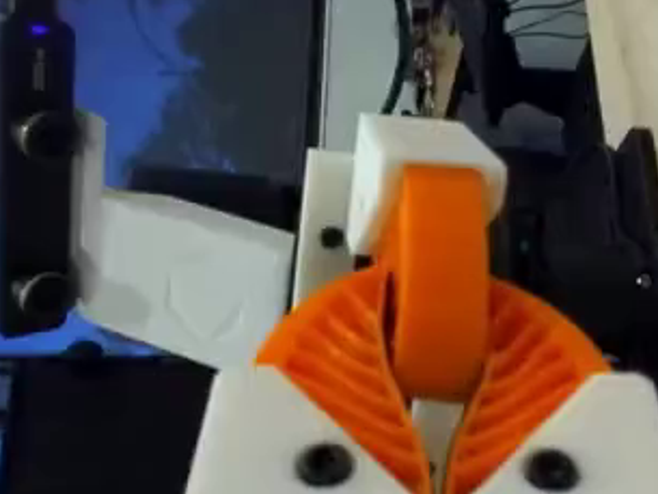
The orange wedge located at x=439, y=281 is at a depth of 14.7 centimeters.
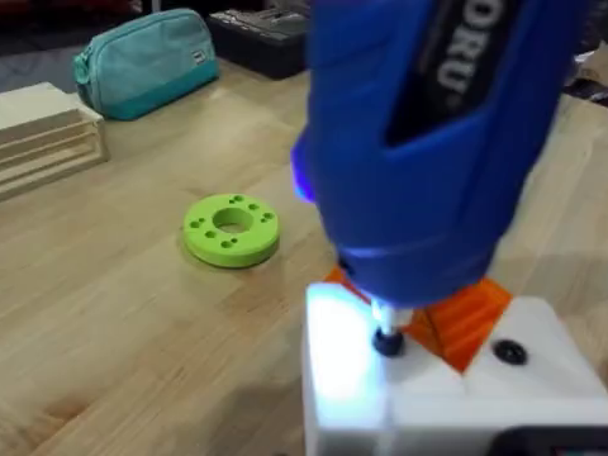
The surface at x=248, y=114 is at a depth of 63.6 centimeters.
